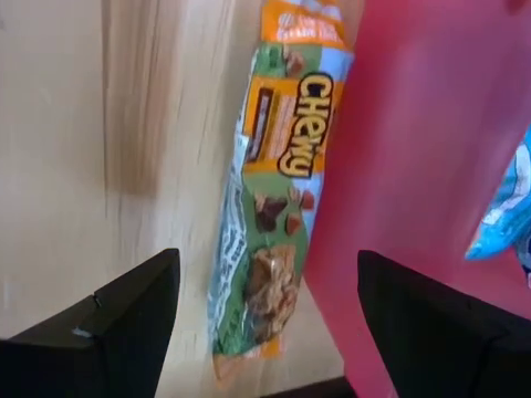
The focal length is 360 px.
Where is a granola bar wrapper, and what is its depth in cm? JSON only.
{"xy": [303, 56], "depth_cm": 9.9}
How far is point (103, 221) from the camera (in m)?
0.119
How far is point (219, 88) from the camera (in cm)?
11.1
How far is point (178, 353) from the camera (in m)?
0.163
